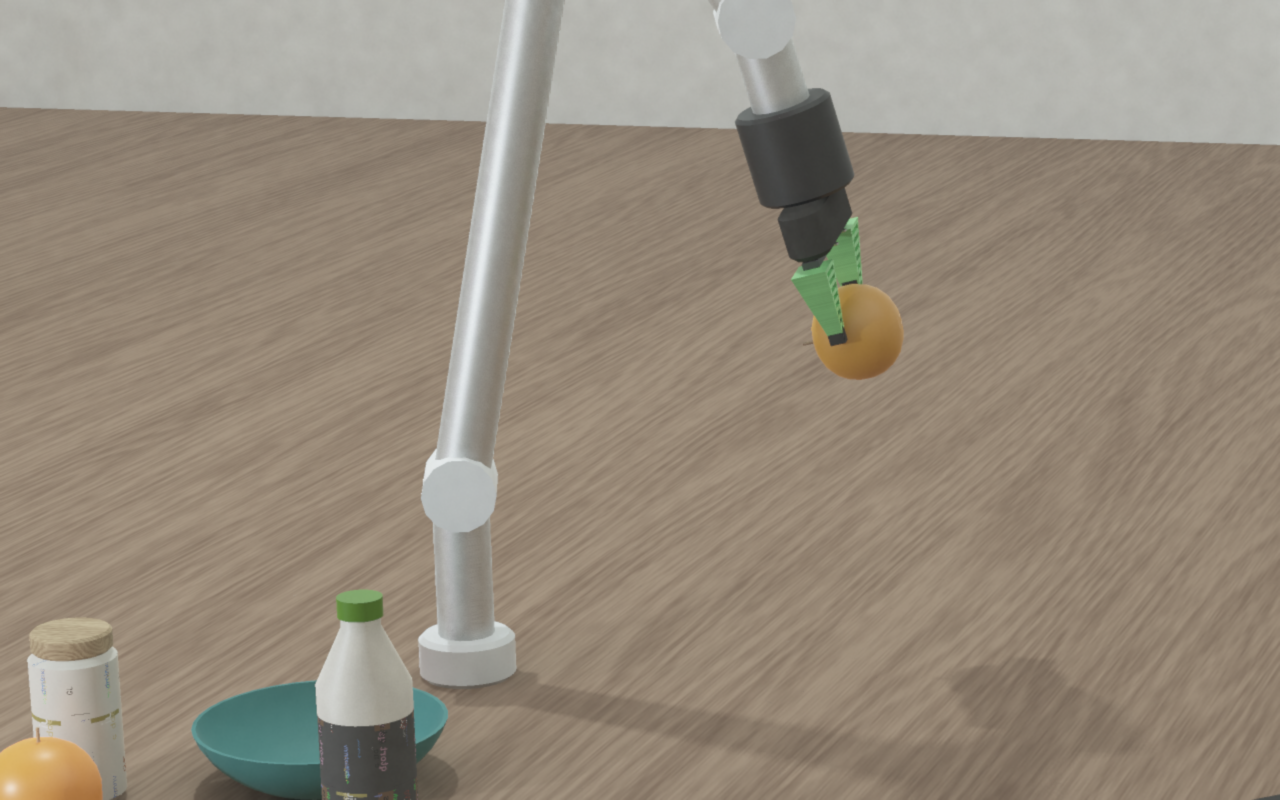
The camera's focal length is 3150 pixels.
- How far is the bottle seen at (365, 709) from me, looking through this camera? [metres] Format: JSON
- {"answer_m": 2.01}
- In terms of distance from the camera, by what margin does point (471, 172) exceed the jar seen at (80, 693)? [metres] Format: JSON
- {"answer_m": 2.68}
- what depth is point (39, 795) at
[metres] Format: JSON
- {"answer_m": 2.10}
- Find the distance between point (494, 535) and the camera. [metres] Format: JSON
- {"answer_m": 2.86}
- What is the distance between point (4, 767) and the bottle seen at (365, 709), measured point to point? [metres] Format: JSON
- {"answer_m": 0.27}
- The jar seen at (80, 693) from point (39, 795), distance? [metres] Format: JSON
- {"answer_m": 0.11}
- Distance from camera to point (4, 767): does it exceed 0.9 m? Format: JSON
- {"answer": true}
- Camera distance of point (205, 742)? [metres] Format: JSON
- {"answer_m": 2.24}
